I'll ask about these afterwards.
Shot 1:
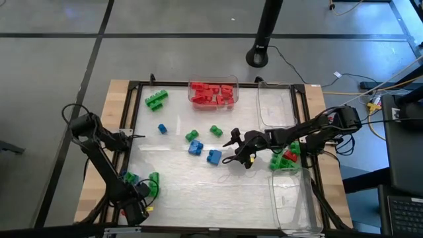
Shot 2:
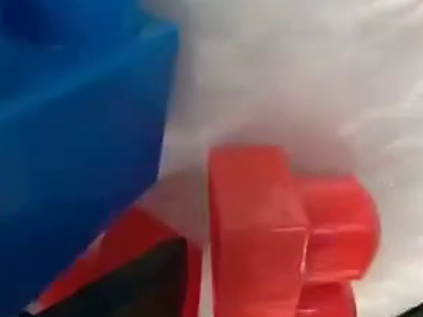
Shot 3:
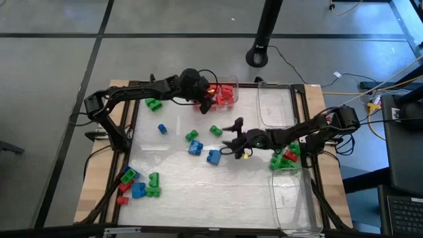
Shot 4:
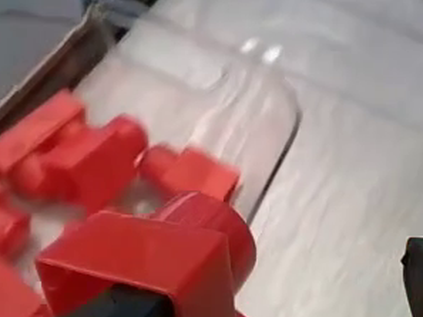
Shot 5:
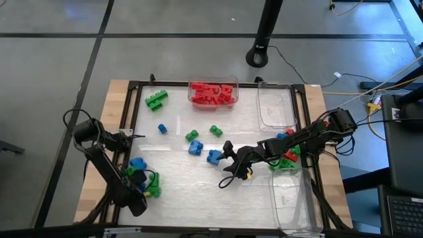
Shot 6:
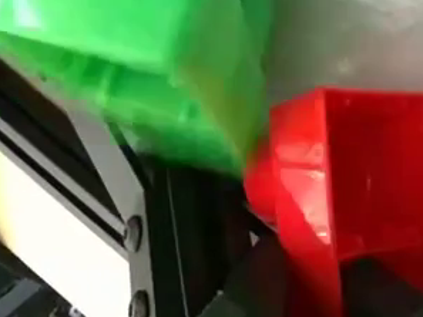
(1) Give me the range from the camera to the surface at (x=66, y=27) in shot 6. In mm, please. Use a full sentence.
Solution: The estimated depth of the surface at (x=66, y=27) in shot 6 from the camera is 73 millimeters.
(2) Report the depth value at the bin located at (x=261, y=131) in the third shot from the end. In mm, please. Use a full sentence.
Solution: In camera coordinates, the bin located at (x=261, y=131) in the third shot from the end has a depth of 344 millimeters.
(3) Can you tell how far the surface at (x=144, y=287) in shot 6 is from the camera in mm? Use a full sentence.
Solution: Relative to the camera, the surface at (x=144, y=287) in shot 6 sits at a depth of 111 millimeters.
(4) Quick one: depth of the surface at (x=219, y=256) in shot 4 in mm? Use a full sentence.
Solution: The camera sees the surface at (x=219, y=256) in shot 4 at a depth of 87 millimeters.
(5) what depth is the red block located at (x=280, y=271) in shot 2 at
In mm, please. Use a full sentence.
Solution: The red block located at (x=280, y=271) in shot 2 has a depth from the camera of 100 millimeters.
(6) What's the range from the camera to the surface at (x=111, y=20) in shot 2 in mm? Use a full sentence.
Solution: Measured from the camera, the surface at (x=111, y=20) in shot 2 is 83 millimeters away.
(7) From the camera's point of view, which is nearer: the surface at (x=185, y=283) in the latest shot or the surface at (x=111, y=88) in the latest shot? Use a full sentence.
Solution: In the comparison between the surface at (x=185, y=283) in the latest shot and the surface at (x=111, y=88) in the latest shot, the closer to the camera is the surface at (x=111, y=88) in the latest shot.
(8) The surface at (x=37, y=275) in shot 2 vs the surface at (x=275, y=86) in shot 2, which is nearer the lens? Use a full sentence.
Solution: Between the surface at (x=275, y=86) in shot 2 and the surface at (x=37, y=275) in shot 2, the nearer to the camera turns out to be the surface at (x=37, y=275) in shot 2.
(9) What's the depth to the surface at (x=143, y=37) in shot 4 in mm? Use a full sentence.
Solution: The image puts the surface at (x=143, y=37) in shot 4 at a depth of 381 millimeters.
